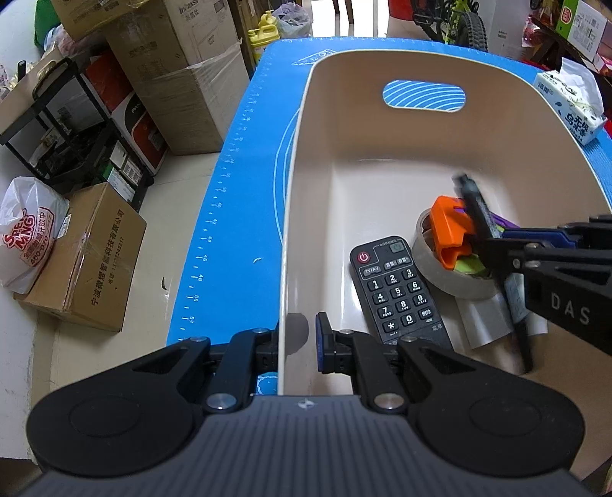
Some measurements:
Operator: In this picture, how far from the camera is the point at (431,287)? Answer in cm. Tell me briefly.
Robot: 20.8 centimeters from the camera.
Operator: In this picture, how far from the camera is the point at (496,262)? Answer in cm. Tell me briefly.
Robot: 15.0 centimeters from the camera.
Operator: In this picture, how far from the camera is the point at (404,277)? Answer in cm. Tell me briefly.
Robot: 20.3 centimeters from the camera.
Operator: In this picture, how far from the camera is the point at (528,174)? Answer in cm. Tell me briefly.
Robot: 19.6 centimeters from the camera.
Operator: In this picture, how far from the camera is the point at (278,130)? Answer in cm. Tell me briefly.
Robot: 32.2 centimeters from the camera.
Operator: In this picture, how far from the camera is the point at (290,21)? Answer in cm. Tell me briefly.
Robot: 124.2 centimeters from the camera.
